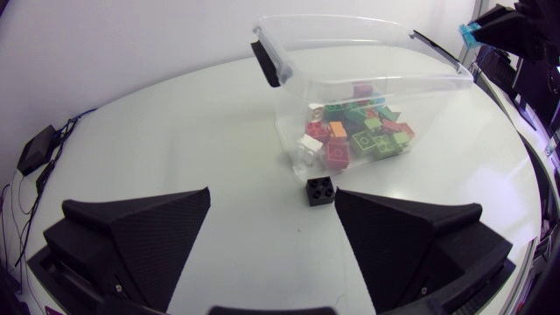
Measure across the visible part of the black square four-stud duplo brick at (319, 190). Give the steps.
Actual span ≈ 3.4 cm
Opposite edges: (317, 178), (323, 204)
Apparent span = √((323 - 317)² + (204 - 178)²) = 27 px
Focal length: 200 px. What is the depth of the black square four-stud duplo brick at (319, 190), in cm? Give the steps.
Distance = focal length × actual span / apparent span = 200 × 3.4 / 27 = 25.2 cm
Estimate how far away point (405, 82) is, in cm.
12.9
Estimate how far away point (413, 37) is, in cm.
24.4
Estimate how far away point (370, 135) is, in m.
0.207
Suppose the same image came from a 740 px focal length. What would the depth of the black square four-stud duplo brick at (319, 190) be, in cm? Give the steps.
Distance = focal length × actual span / apparent span = 740 × 3.4 / 27 = 93.2 cm
